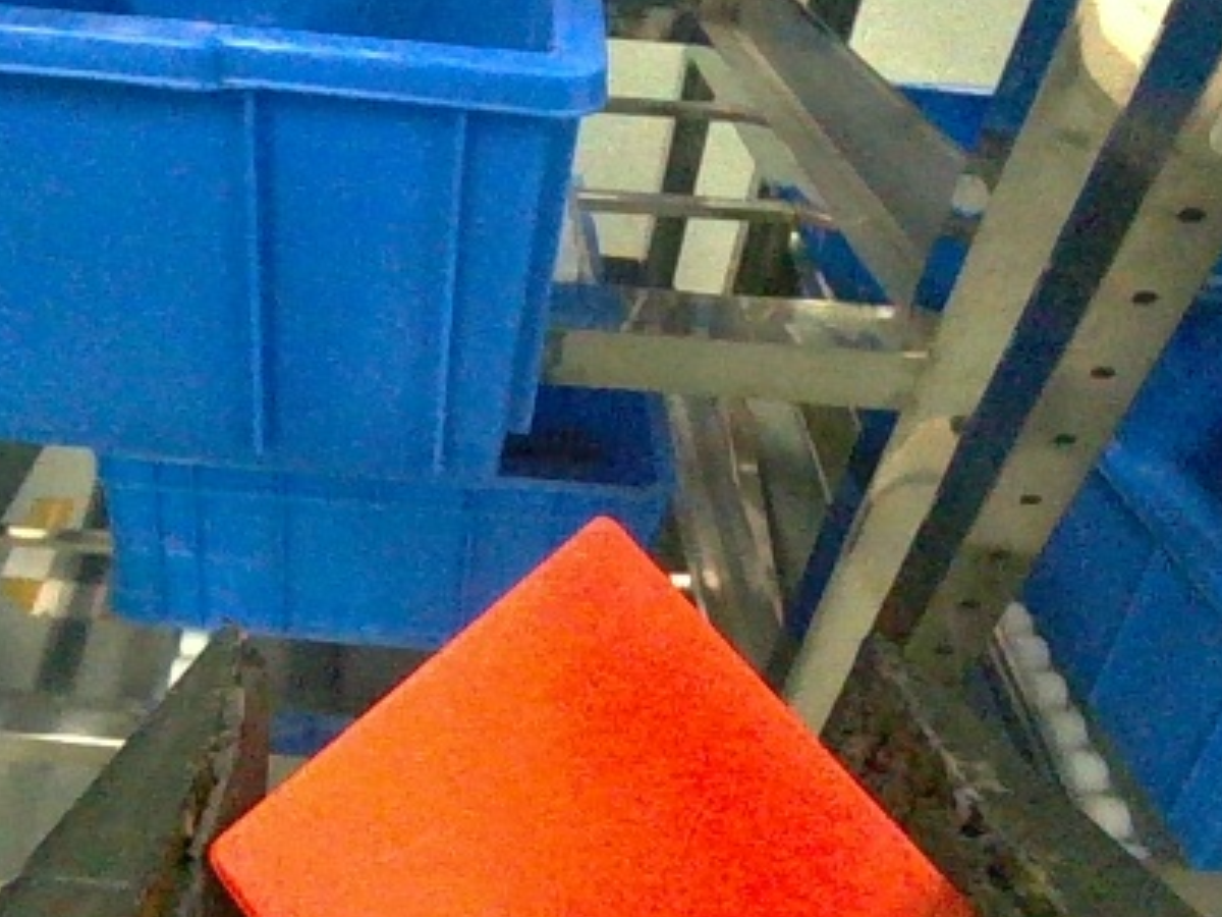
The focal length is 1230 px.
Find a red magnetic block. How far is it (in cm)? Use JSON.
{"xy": [581, 872], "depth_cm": 7.5}
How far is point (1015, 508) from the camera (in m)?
0.715
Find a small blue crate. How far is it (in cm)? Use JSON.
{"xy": [365, 560], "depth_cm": 90.0}
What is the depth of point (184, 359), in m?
0.434
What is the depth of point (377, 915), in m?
0.075
